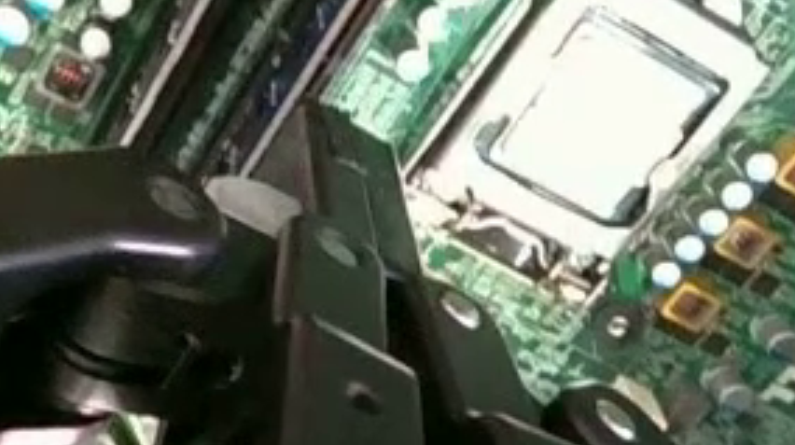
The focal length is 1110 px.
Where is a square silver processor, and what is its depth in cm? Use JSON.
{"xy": [614, 85], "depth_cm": 21.6}
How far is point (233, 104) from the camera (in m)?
0.220
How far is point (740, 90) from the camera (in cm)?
21.6
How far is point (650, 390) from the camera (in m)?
0.259
